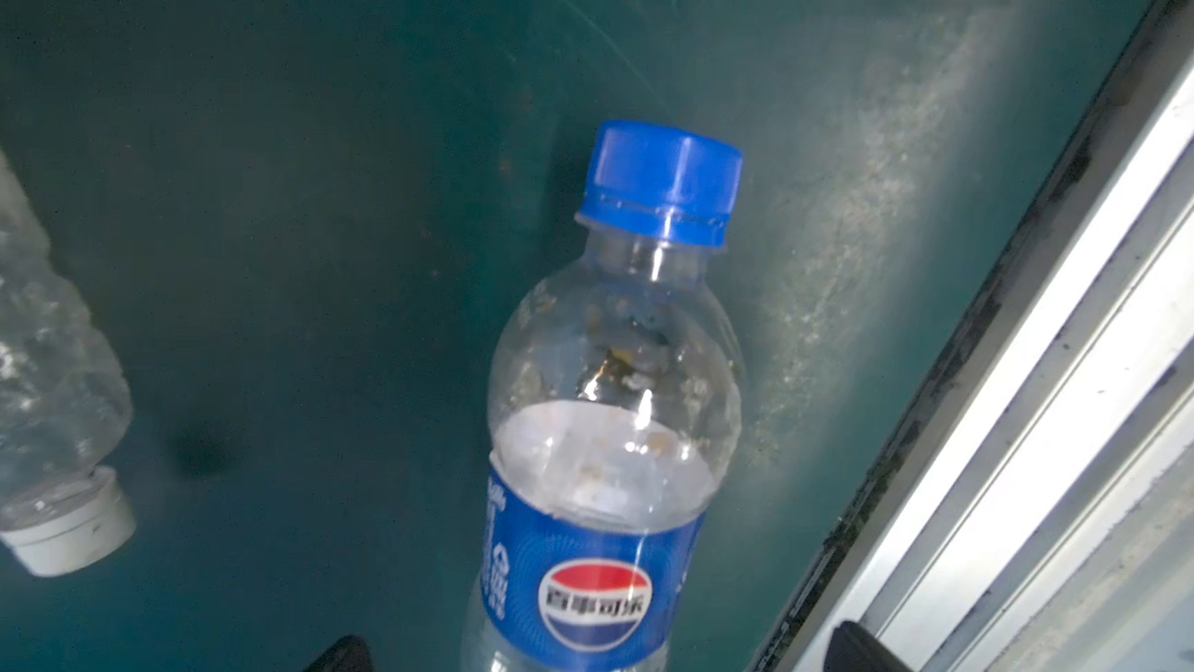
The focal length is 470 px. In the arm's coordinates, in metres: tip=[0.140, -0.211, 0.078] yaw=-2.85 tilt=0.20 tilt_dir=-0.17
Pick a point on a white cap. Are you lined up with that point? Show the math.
White cap: pixel (59, 543)
Where the gripper would land: (590, 620)
Gap right in the picture ≈ -0.165 m
Gap up in the picture ≈ -0.011 m (measured in the arm's xy plane; from this camera angle, the point appears above the landing spot)
Picture right, in the arm's axes = (cos(yaw), sin(yaw)) = (cos(-2.85), sin(-2.85)) = (-0.958, -0.287)
Picture up, in the arm's axes = (-sin(yaw), cos(yaw)) = (0.287, -0.958)
Move = gap right · picture right + gap up · picture up = -0.165 · (-0.958, -0.287) + (-0.011) · (0.287, -0.958) = (0.155, 0.058) m
New position = tip + move = (0.140, -0.211) + (0.155, 0.058) = (0.295, -0.153) m
Distance to move = √(0.155² + 0.058²) = 0.165 m
Lined up (within 0.02 m)? 0.165 ≥ 0.02, so no
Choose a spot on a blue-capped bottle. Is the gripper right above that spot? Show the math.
Blue-capped bottle: pixel (615, 402)
Where the gripper would land: (590, 620)
Gap right in the picture ≈ 0.004 m
Gap up in the picture ≈ 0.048 m
Picture right, in the arm's axes = (cos(yaw), sin(yaw)) = (cos(-2.85), sin(-2.85)) = (-0.958, -0.287)
Picture up, in the arm's axes = (-sin(yaw), cos(yaw)) = (0.287, -0.958)
Move = gap right · picture right + gap up · picture up = 0.004 · (-0.958, -0.287) + 0.048 · (0.287, -0.958) = (0.010, -0.047) m
New position = tip + move = (0.140, -0.211) + (0.010, -0.047) = (0.150, -0.258) m
Distance to move = √(0.010² + (-0.047)²) = 0.048 m
Lined up (within 0.02 m)? 0.048 ≥ 0.02, so no
